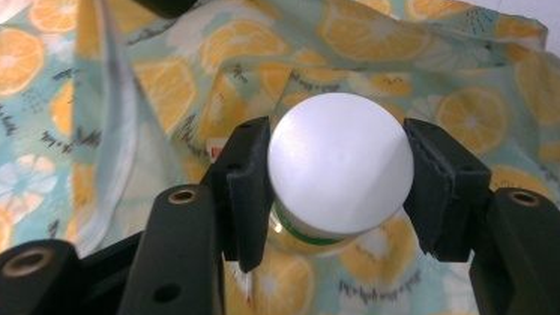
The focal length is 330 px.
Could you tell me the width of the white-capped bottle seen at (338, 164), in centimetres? 3.9
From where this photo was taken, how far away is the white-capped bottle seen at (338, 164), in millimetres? 83
